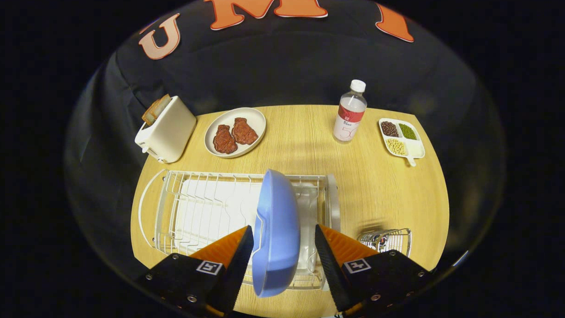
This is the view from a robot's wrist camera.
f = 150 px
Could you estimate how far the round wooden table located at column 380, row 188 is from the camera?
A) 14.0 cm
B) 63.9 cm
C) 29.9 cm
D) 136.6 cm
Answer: C
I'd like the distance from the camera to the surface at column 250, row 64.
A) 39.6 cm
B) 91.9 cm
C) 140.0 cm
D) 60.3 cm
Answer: A
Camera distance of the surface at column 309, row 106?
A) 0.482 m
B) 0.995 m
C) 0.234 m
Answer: A
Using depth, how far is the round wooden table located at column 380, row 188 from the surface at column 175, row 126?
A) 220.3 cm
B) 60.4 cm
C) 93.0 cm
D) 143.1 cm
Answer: B
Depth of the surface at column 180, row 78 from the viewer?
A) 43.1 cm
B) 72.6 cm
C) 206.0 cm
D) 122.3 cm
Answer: A
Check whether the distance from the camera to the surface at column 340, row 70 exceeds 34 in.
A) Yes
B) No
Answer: B
